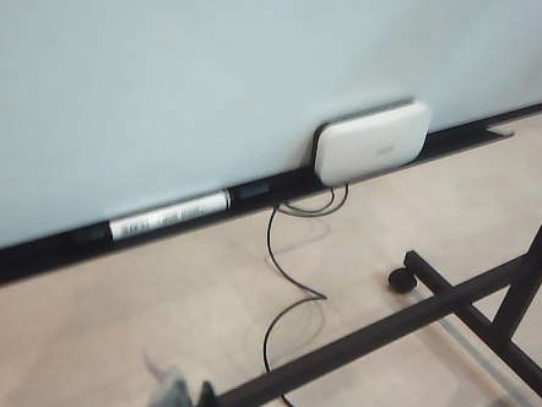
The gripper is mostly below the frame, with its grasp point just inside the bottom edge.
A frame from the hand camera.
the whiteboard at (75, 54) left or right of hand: left
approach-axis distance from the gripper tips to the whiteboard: 29.5cm
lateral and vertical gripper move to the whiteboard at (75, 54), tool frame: left by 10.5cm, down by 2.7cm
